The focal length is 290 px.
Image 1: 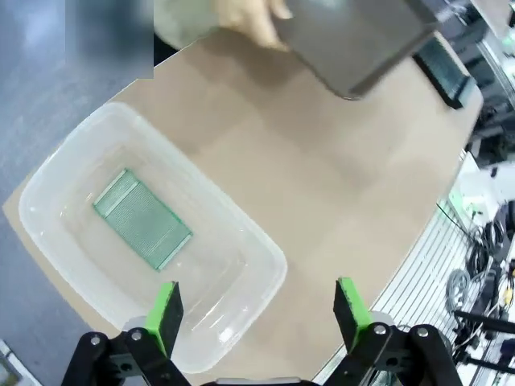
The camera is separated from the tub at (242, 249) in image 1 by 44.9 centimetres.
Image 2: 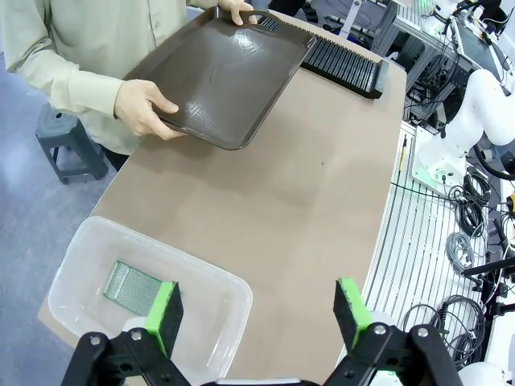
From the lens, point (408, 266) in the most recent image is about 75.9 centimetres away.
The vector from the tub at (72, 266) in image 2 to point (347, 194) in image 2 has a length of 60.3 centimetres.
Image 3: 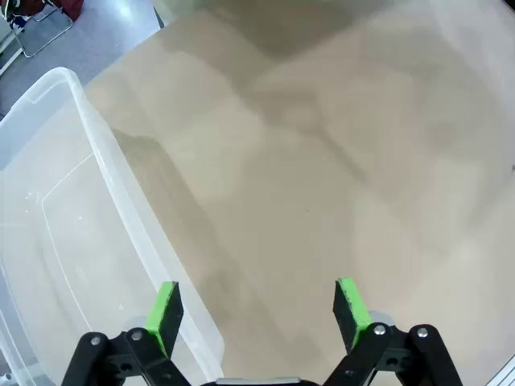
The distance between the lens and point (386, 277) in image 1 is 52.7 centimetres.
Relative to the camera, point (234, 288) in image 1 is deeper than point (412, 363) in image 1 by 35.5 centimetres.
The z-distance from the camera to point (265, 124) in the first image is 48.9 centimetres.
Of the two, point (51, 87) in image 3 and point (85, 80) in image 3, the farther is point (85, 80) in image 3.
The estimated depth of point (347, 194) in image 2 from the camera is 66.0 centimetres.
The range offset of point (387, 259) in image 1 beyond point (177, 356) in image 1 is 20.2 centimetres.
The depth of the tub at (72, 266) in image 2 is 44.5 centimetres.
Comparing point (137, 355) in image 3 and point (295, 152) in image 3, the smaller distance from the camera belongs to point (137, 355) in image 3.
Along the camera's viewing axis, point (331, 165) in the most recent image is 26.6 centimetres out.
